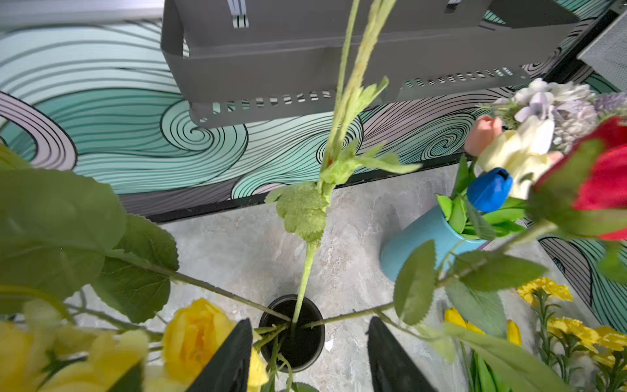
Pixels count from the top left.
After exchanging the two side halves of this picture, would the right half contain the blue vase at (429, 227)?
no
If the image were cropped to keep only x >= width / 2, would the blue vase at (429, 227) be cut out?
no
